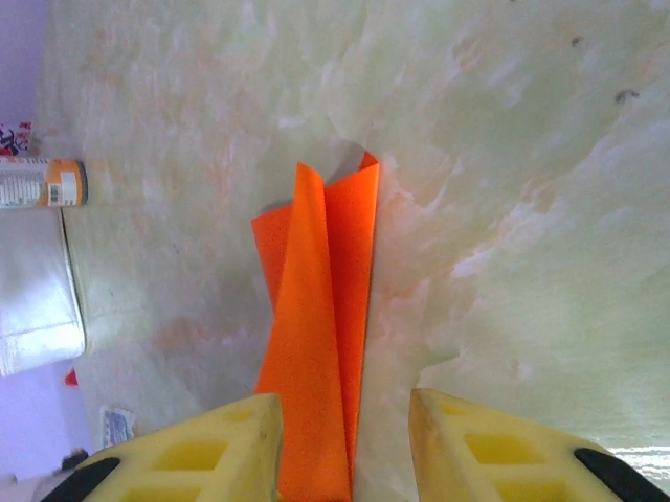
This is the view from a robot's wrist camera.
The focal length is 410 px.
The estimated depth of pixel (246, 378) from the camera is 24.9 cm.
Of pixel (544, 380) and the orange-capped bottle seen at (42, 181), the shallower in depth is pixel (544, 380).
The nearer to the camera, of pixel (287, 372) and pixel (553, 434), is pixel (553, 434).
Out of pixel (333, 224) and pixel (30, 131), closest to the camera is pixel (333, 224).
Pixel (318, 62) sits 17.0 cm from the camera.
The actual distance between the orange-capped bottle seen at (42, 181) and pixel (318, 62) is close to 38.8 cm.
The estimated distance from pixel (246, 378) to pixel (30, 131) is 64.5 cm.
